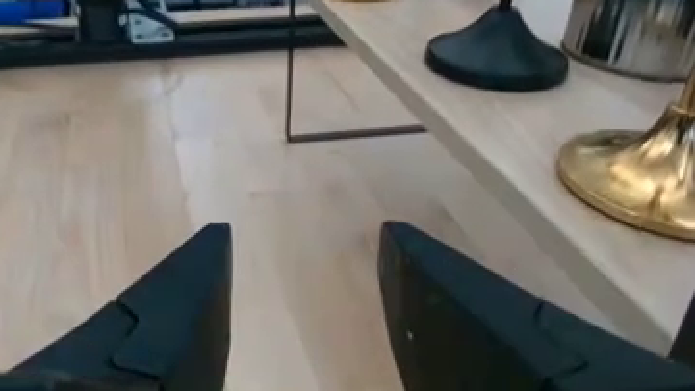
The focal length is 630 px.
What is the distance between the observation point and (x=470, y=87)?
302 millimetres

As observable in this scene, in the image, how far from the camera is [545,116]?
0.279 metres

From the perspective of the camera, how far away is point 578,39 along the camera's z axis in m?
0.339

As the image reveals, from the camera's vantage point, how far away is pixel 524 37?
1.020 ft

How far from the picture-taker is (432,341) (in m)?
0.087

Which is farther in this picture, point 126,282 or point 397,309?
point 126,282

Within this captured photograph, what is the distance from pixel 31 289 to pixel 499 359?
1.200 ft

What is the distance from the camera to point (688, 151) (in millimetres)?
215

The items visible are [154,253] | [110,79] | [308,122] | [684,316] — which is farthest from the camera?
[110,79]

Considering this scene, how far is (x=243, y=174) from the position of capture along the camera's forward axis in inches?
19.77

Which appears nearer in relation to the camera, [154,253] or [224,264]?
[224,264]

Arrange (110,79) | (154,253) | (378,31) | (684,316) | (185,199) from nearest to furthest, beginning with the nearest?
1. (684,316)
2. (378,31)
3. (154,253)
4. (185,199)
5. (110,79)

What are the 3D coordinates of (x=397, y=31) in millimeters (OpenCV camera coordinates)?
(29, -97, 368)

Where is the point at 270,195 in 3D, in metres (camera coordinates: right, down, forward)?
(-0.060, 0.000, 0.477)

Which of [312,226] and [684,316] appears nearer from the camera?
[684,316]

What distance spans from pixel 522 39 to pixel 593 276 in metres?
0.152

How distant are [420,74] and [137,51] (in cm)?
48.8

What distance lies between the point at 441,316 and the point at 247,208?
15.20 inches

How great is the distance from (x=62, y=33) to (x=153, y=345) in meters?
0.763

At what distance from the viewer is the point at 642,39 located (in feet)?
1.030

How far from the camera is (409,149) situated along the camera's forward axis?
558 mm

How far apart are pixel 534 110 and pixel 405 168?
0.246 meters

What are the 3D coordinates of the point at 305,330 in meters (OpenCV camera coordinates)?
(-0.026, 0.077, 0.363)
